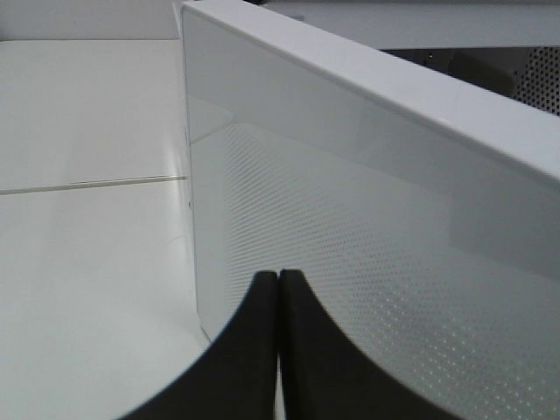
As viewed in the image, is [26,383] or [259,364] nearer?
[259,364]

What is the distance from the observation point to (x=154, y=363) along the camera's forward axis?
0.36m

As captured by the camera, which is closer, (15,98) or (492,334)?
(492,334)

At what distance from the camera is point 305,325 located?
0.09 metres

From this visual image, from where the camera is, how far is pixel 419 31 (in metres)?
0.28

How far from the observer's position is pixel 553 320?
10.8 cm

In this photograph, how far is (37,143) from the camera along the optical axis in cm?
61.7

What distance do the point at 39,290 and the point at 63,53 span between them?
2.119 ft

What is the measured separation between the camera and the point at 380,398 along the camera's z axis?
63 millimetres

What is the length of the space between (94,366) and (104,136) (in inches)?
14.66

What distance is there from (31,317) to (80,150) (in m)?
0.27

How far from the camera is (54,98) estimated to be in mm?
734

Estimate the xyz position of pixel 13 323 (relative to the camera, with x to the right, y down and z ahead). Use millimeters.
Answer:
(-239, 120, 394)

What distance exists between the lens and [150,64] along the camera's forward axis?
0.87 m

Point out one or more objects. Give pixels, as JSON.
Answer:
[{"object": "swung-open white door", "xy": [350, 201]}]

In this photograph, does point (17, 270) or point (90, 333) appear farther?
point (17, 270)

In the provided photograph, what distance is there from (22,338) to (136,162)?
0.27 metres

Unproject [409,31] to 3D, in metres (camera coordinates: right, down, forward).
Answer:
(0.086, -0.104, 0.283)
